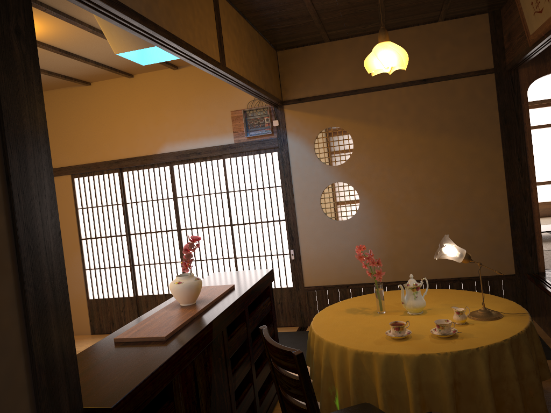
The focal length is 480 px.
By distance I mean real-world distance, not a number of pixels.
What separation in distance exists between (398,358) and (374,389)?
23 centimetres

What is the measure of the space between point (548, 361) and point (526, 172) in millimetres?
1820

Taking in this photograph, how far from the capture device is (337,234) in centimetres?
514

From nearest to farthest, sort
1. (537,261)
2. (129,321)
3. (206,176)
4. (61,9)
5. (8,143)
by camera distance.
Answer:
(8,143) < (61,9) < (537,261) < (129,321) < (206,176)

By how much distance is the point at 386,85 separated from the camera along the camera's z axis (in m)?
4.93

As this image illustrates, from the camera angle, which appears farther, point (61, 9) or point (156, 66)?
point (156, 66)

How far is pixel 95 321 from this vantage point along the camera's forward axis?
19.4 ft

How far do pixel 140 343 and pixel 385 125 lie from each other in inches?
141

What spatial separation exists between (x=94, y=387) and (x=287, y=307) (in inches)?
147

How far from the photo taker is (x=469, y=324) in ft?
8.95

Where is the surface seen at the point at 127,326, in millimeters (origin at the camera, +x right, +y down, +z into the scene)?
(-778, 701, 2503)

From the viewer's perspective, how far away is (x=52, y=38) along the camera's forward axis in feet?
13.3

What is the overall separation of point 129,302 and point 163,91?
101 inches

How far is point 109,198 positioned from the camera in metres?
8.23

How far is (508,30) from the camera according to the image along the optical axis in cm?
446

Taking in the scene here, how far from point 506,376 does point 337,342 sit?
871mm

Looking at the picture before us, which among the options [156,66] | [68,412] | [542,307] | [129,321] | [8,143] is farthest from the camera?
[129,321]

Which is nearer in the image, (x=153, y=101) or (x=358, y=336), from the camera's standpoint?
(x=358, y=336)

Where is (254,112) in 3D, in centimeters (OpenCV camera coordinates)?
(-23, -88, 527)

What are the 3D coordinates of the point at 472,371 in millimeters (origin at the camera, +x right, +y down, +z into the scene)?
(981, 891, 2379)

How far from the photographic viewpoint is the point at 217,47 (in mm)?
3292

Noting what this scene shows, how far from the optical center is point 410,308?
3.01 metres

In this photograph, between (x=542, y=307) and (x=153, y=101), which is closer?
(x=542, y=307)
